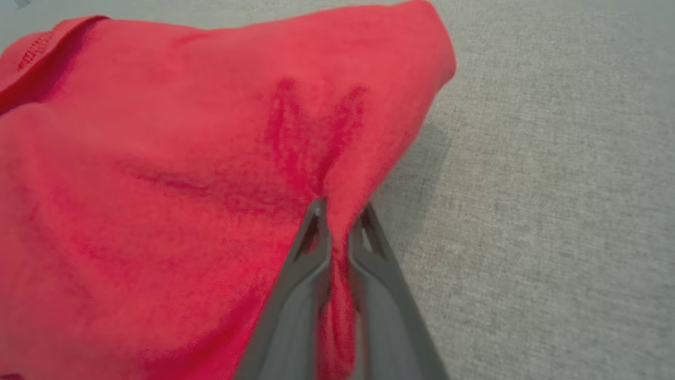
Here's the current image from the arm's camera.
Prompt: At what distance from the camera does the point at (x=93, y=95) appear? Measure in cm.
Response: ~15.5 cm

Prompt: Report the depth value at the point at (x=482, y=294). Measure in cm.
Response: ~11.7 cm

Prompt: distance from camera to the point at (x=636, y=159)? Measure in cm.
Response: ~14.3 cm

